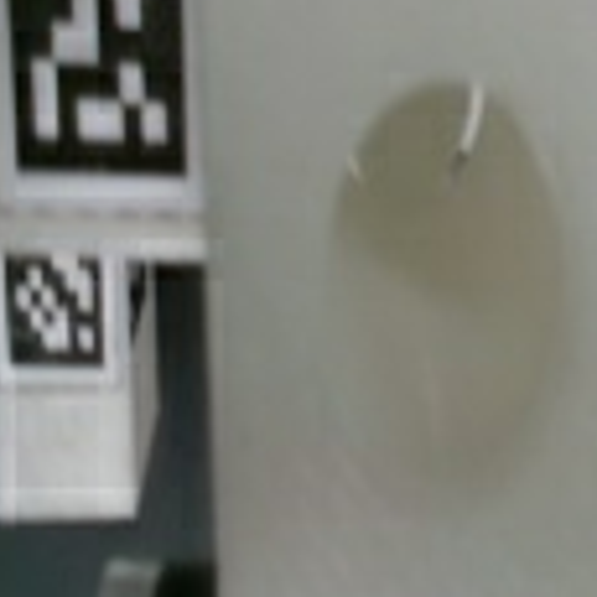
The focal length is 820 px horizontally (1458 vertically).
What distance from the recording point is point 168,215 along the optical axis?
0.10m

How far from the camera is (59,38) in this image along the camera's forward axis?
3.80 inches

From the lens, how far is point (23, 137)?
3.90 inches

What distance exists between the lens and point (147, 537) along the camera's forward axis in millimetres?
222

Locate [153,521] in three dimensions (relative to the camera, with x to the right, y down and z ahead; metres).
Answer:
(-0.038, 0.033, 0.221)

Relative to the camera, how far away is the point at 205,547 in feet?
0.73

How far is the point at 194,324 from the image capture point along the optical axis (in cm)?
20.9

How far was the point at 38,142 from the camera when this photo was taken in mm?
99

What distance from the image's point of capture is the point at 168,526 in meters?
0.22

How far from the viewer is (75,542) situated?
0.736ft

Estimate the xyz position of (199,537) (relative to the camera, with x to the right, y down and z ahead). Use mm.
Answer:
(-26, 35, 221)

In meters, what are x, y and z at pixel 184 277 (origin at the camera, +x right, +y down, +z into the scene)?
(-0.028, -0.003, 0.207)
